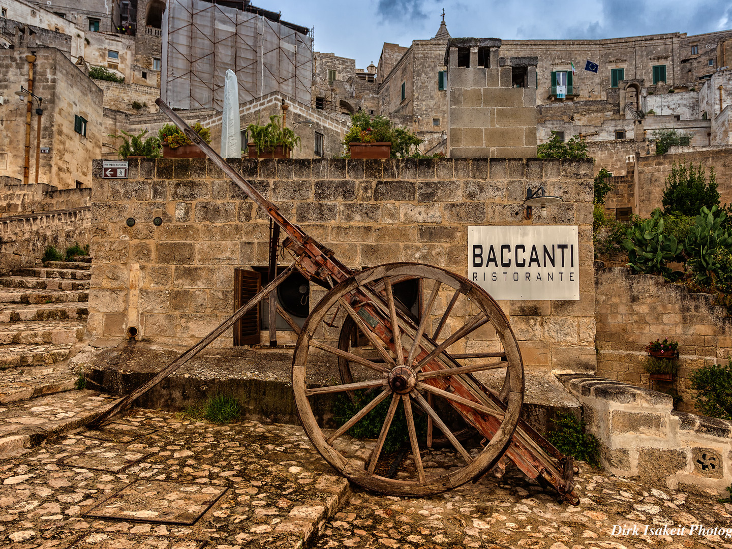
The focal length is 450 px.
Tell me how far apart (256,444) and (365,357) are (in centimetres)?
148

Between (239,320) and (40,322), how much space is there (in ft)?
11.7

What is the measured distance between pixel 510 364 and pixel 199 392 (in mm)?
3245

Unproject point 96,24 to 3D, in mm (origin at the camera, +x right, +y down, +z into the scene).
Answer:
(-22615, -21006, 38394)

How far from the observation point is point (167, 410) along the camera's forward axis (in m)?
4.75

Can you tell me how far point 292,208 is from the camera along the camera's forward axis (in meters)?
5.23

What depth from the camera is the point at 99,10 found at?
127ft

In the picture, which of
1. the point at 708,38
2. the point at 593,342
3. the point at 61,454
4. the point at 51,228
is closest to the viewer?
the point at 61,454

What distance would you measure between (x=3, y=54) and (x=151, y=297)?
1983cm

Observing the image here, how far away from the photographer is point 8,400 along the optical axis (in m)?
4.36

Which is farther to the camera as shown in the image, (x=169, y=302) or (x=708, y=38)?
(x=708, y=38)

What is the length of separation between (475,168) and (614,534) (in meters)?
3.66

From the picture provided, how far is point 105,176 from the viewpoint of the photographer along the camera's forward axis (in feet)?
17.8

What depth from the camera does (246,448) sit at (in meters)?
3.91

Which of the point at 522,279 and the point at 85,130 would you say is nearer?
the point at 522,279

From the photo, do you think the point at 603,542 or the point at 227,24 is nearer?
the point at 603,542

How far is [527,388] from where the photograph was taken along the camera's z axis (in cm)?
442

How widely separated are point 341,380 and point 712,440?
320 cm

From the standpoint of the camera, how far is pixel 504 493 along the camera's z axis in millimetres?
3425

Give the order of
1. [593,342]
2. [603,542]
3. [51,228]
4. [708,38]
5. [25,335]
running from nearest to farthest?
1. [603,542]
2. [593,342]
3. [25,335]
4. [51,228]
5. [708,38]

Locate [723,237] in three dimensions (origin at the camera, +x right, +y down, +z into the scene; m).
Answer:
(8.29, -0.87, 10.02)

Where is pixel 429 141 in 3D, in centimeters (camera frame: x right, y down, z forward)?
(421, -873, 2912)

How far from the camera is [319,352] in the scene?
5.25m
